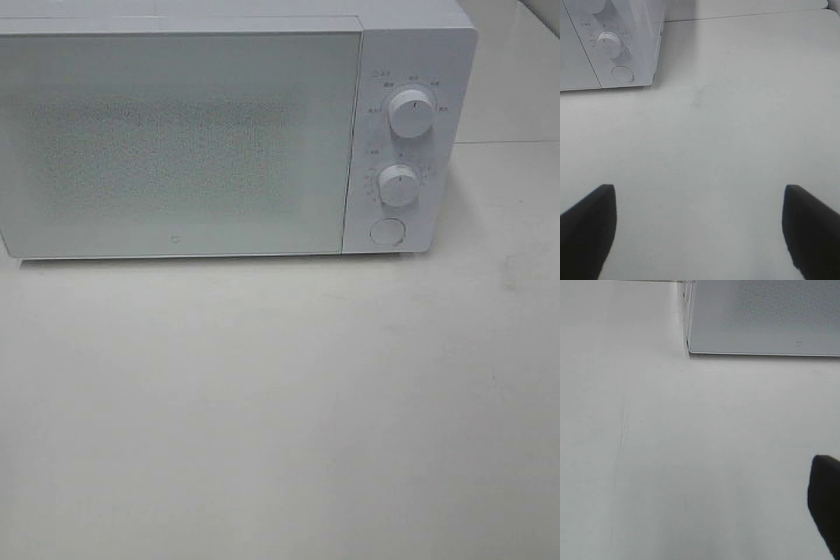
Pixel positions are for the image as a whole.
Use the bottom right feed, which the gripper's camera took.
Along the gripper's axis, how far is the microwave at (790, 310) ahead of the jaws? Use a full sentence.
The fingertips would draw level with the microwave at (790, 310) after a forward move of 0.391 metres.
how far left-right is the microwave at (790, 310) relative to the hand
Use a full sentence.
I need to move sideways to line up with the microwave at (790, 310), and the move is 0.162 metres right.
Before grasping, in my camera's picture, do I need to go up or down to point straight at the microwave at (790, 310)? Use a full sentence.
To aim directly at the microwave at (790, 310), the end effector must shift, in its own camera frame, up.
